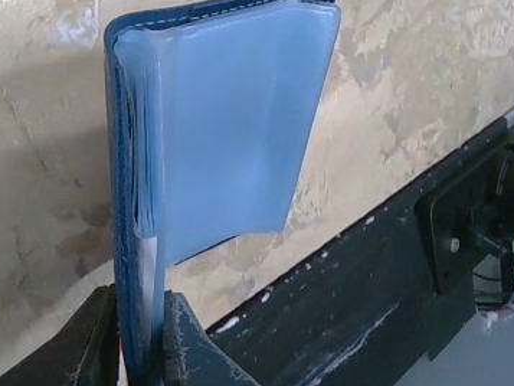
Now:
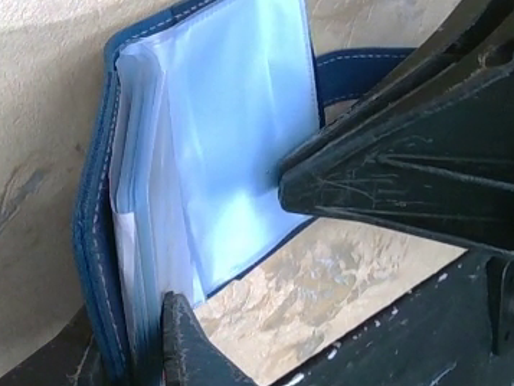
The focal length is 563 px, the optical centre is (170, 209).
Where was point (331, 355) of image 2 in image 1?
[265, 298]
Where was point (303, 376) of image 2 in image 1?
[238, 319]
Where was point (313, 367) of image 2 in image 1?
[247, 311]
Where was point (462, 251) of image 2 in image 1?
[388, 195]
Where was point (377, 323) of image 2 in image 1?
[308, 266]
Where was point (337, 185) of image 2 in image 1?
moved
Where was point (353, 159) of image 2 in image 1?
moved
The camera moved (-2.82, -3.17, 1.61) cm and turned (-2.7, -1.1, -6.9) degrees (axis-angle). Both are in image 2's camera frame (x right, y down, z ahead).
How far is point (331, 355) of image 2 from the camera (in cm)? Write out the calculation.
Match in image 1: (265, 298)
Lens distortion: small
With the camera's turn undone = (265, 298) rotated by (2.7, 1.1, 6.9) degrees = (266, 283)
Disparity in y = 283 - 355 = -72 px
Pixels from centre = 283 - 209 = 74 px
Depth = (focal length · move down - pixels from centre · move ahead) / disparity = (563 · (-3.17) - 74 · 1.61) / (-72) = (-1784.71 - 119.14) / (-72) = -1903.85 / (-72) = 26.4 cm
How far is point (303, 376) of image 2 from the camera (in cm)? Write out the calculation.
Match in image 1: (238, 319)
Lens distortion: small
With the camera's turn undone = (238, 319) rotated by (2.7, 1.1, 6.9) degrees = (236, 300)
Disparity in y = 300 - 376 = -76 px
Pixels from centre = 300 - 209 = 91 px
Depth = (focal length · move down - pixels from centre · move ahead) / disparity = (563 · (-3.17) - 91 · 1.61) / (-76) = (-1784.71 - 146.51) / (-76) = -1931.22 / (-76) = 25.4 cm
